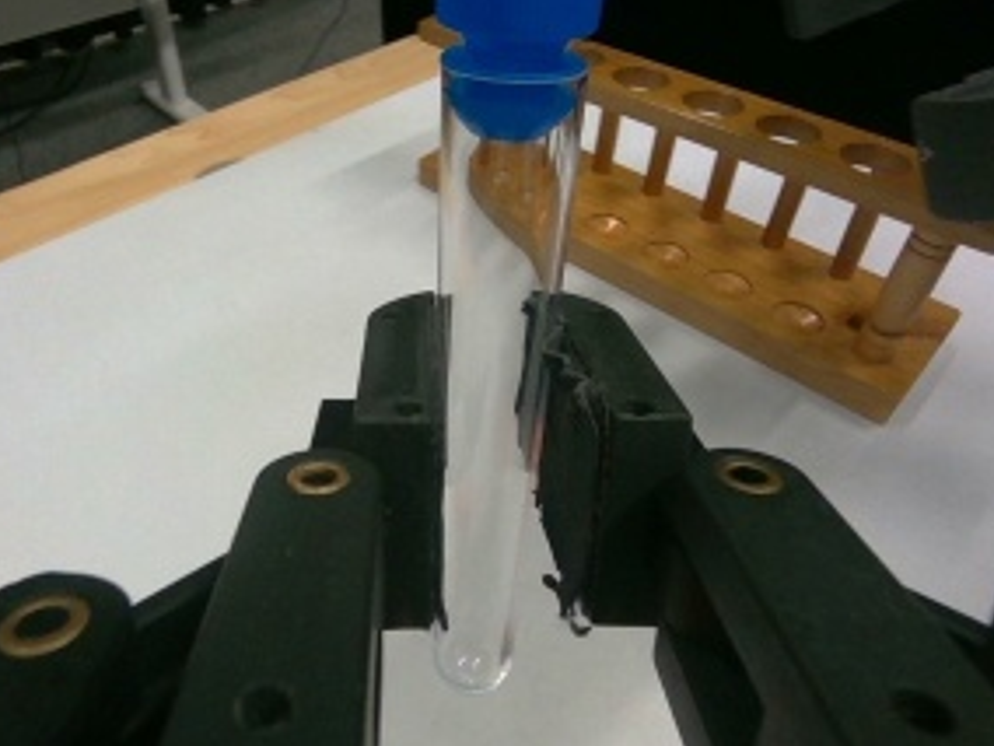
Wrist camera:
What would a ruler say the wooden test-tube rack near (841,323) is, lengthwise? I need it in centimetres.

17.0 cm.

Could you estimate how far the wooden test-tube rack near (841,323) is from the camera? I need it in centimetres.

29.6 cm.

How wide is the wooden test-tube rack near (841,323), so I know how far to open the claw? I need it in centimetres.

8.9 cm.

